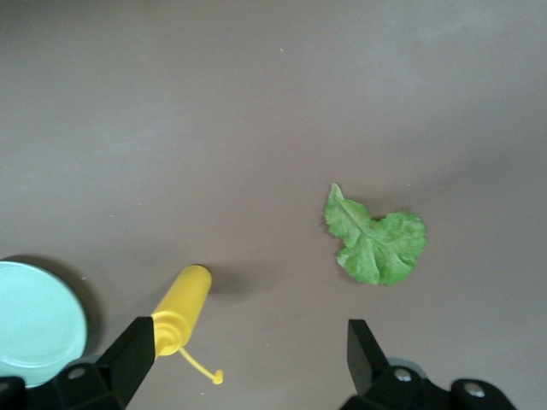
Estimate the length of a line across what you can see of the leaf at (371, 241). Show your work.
Actual size ≈ 13.9 cm
Opposite edges: (328, 225), (416, 259)
Apparent size = √((416 − 328)² + (259 − 225)²) = 94 px
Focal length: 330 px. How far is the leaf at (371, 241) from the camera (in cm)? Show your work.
Depth = focal length × actual size ÷ apparent size = 330 × 13.9 ÷ 94 = 48.8 cm
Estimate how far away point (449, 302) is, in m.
0.49
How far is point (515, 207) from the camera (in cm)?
46.2
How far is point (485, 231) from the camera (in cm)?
46.9
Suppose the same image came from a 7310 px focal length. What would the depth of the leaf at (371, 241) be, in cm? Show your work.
Depth = focal length × actual size ÷ apparent size = 7310 × 13.9 ÷ 94 = 1080.9 cm
